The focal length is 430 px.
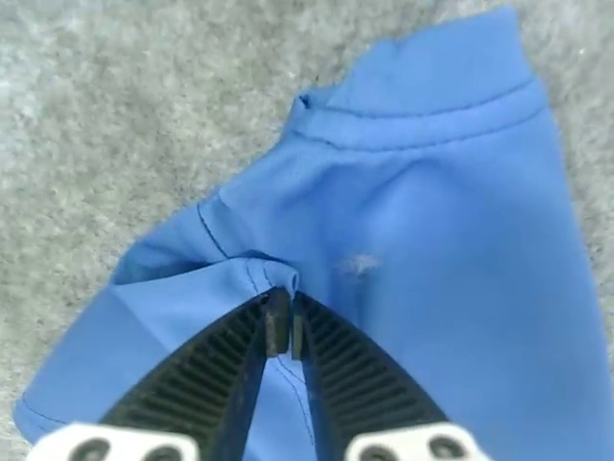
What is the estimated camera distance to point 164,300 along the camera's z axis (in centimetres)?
14.1

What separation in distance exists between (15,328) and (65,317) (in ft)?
0.07

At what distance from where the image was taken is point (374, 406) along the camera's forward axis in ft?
0.28

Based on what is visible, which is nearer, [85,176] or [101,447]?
[101,447]

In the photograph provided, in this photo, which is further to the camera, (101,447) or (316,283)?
(316,283)

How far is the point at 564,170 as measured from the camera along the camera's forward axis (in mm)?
127

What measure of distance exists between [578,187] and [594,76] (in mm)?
32

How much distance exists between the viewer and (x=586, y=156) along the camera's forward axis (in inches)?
4.96

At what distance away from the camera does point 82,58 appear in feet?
0.38

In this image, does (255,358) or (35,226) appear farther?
(35,226)

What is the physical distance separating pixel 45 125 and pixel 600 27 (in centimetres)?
15.4

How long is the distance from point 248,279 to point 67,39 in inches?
3.23

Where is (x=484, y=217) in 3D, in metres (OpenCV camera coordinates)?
(0.048, -0.004, 0.124)

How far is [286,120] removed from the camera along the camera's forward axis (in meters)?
0.12

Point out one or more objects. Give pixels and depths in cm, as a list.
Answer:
- blue shirt (432, 193): 12.1 cm

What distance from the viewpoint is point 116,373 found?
0.16 m

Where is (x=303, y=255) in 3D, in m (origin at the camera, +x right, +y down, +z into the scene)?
(-0.004, 0.008, 0.131)

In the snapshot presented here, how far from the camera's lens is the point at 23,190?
136 millimetres
